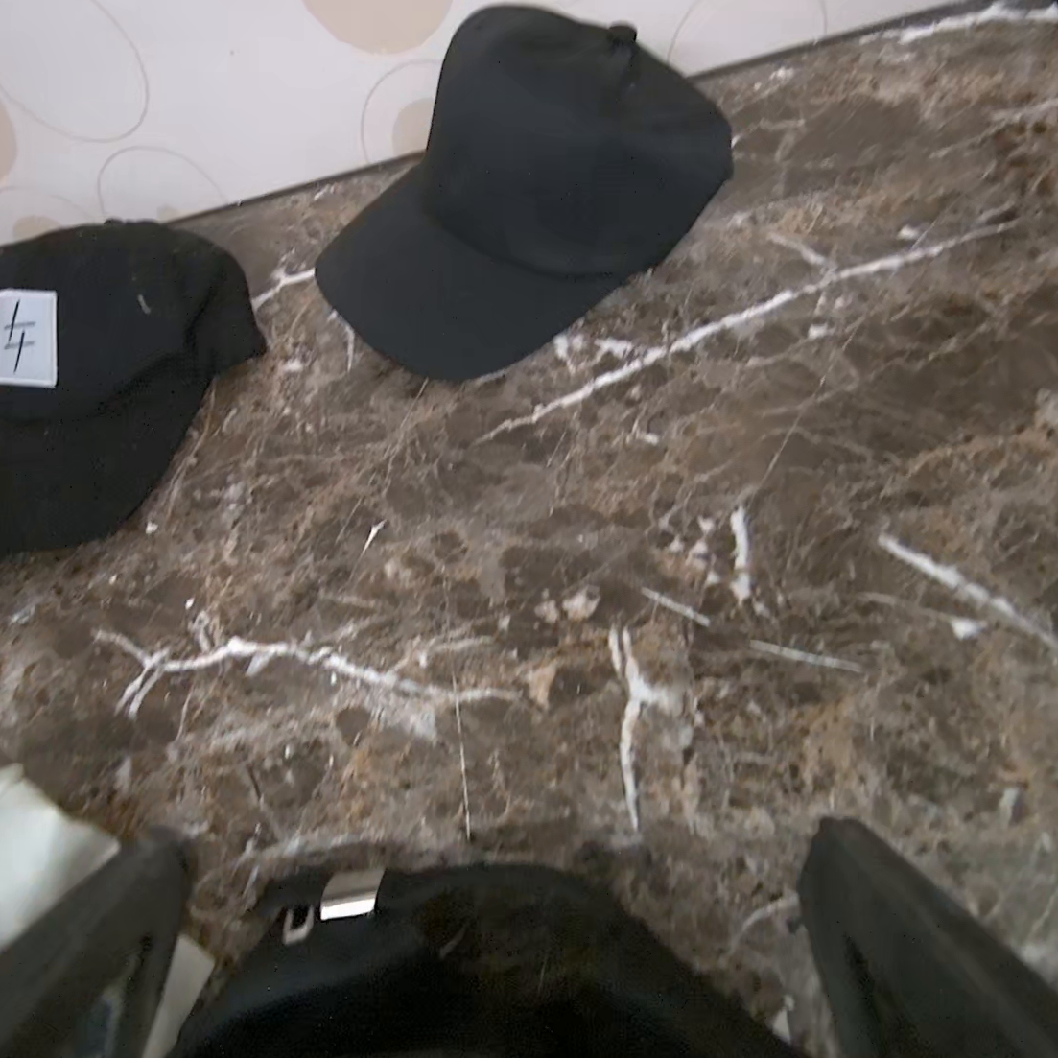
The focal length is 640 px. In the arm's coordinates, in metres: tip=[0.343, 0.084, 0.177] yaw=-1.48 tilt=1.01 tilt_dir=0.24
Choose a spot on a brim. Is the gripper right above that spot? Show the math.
Brim: pixel (443, 308)
Where the gripper would land: (611, 881)
Error right in the image: about -0.068 m
Error up in the image: about 0.253 m
Image right, in the arm's axes = (cos(yaw), sin(yaw)) = (cos(-1.48), sin(-1.48)) = (0.091, -0.996)
Image up, in the arm's axes = (-sin(yaw), cos(yaw)) = (0.996, 0.091)
Move = error right * image right + error up * image up = -0.068 * (0.091, -0.996) + 0.253 * (0.996, 0.091) = (0.246, 0.091) m
Goal = tip + move = (0.343, 0.084) + (0.246, 0.091) = (0.589, 0.175) m
Length of the move = sqrt(0.246^2 + 0.091^2) = 0.262 m
Lined up (within 0.02 m)? 0.262 >= 0.02, so no
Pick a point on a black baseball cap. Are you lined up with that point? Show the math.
Black baseball cap: pixel (577, 160)
Where the gripper would land: (611, 881)
Error right in the image: about 0.013 m (measured parallel to the ground, though from here the point appears left of the landing spot)
Error up in the image: about 0.279 m
Image right, in the arm's axes = (cos(yaw), sin(yaw)) = (cos(-1.48), sin(-1.48)) = (0.091, -0.996)
Image up, in the arm's axes = (-sin(yaw), cos(yaw)) = (0.996, 0.091)
Move = error right * image right + error up * image up = 0.013 * (0.091, -0.996) + 0.279 * (0.996, 0.091) = (0.279, 0.012) m
Goal = tip + move = (0.343, 0.084) + (0.279, 0.012) = (0.622, 0.096) m
Length of the move = sqrt(0.279^2 + 0.012^2) = 0.279 m
Lined up (within 0.02 m)? 0.279 >= 0.02, so no
